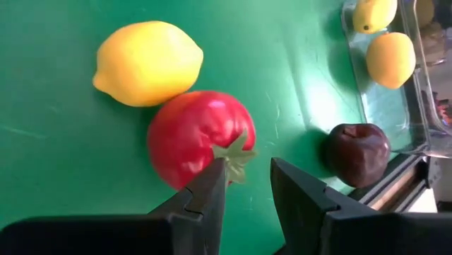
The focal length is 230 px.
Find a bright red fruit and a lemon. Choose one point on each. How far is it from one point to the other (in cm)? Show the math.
Bright red fruit: at (201, 130), depth ≈ 12.9 cm
Lemon: at (150, 55), depth ≈ 13.0 cm
Gap across the image ≈ 5.2 cm
Depth gap = 13.0 - 12.9 = 0.1 cm
Distance = √(gap across the image² + depth gap²) = √(5.2² + 0.1²) = 5.2 cm
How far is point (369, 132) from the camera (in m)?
0.245
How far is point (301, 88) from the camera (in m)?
0.266
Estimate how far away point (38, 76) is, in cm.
13.9
